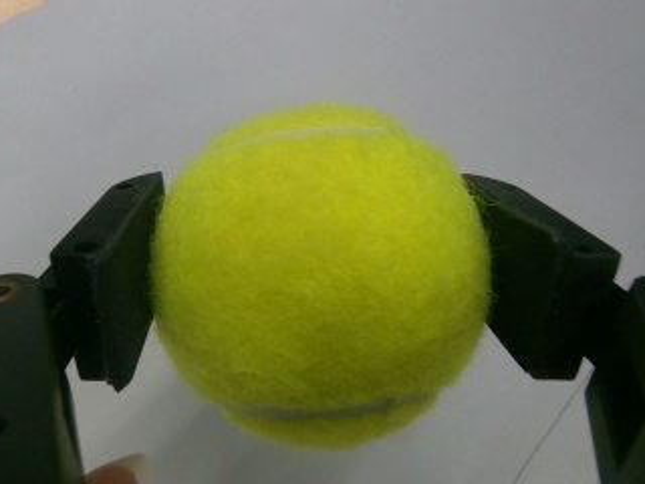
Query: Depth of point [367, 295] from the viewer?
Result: Approximately 8 centimetres
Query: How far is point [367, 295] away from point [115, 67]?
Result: Approximately 19 centimetres
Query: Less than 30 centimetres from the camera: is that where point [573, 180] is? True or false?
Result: True
